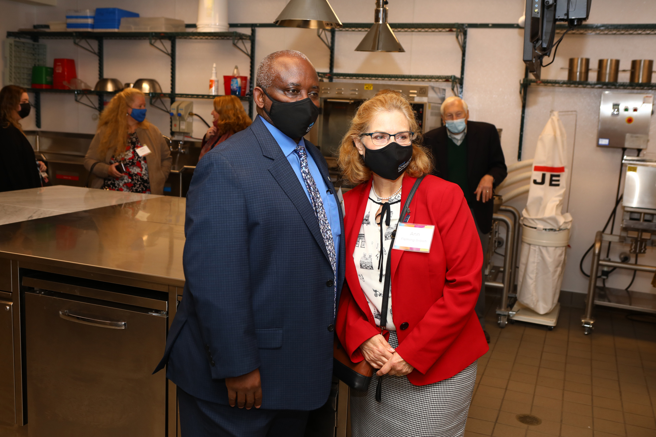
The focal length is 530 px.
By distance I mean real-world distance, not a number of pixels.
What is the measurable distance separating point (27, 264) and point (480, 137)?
285 cm

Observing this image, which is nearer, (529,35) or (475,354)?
(475,354)

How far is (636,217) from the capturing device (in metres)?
3.83

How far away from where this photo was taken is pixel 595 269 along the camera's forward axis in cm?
396

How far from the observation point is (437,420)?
149cm

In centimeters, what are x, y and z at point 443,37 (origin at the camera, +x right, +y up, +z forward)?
(106, 166, 488)

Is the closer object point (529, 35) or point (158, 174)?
point (529, 35)

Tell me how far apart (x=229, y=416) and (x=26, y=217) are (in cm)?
189

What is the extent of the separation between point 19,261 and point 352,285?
137 cm

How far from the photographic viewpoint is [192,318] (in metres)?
1.41

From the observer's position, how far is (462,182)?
3.68 m

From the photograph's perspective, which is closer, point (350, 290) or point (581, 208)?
point (350, 290)

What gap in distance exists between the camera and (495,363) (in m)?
3.39

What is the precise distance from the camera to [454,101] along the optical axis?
364cm

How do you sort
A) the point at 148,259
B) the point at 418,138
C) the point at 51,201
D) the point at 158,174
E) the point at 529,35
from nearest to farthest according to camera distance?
1. the point at 418,138
2. the point at 148,259
3. the point at 529,35
4. the point at 51,201
5. the point at 158,174

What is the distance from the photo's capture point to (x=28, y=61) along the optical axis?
20.3ft

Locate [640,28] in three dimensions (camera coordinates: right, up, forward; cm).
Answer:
(246, 150, 417)

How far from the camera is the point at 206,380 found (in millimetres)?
1386

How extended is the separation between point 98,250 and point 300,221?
1165 mm

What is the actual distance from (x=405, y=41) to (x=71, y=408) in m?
4.18

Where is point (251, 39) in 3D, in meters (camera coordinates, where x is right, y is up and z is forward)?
(-0.79, 1.85, 5.47)

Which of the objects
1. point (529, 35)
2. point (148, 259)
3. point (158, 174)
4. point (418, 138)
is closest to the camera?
point (418, 138)

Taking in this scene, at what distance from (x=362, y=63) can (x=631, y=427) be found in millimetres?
3780
